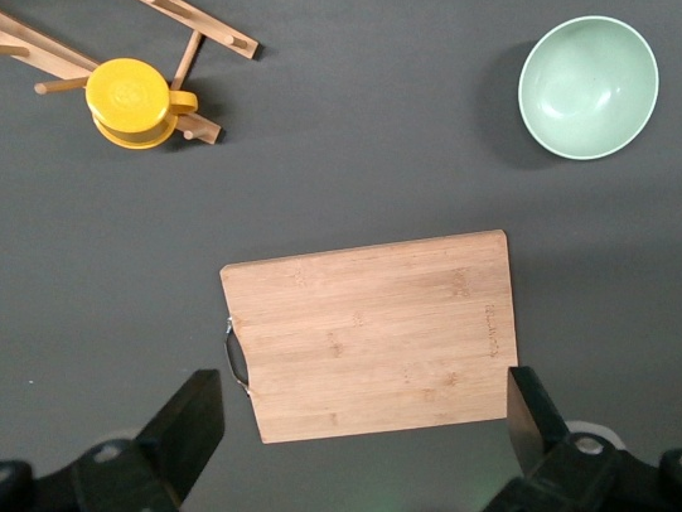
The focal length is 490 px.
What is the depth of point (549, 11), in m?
0.506
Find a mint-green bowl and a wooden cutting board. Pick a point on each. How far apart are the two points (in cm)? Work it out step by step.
Mint-green bowl: at (589, 88), depth ≈ 51.3 cm
Wooden cutting board: at (368, 336), depth ≈ 58.1 cm
Difference in the image plane ≈ 36.4 cm
Depth difference = 58.1 - 51.3 = 6.8 cm
Total distance = √(difference in the image plane² + depth difference²) = √(36.4² + 6.8²) = 37.0 cm
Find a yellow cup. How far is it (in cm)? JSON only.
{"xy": [132, 102], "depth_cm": 43.2}
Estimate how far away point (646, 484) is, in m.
0.099
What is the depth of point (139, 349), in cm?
60.7
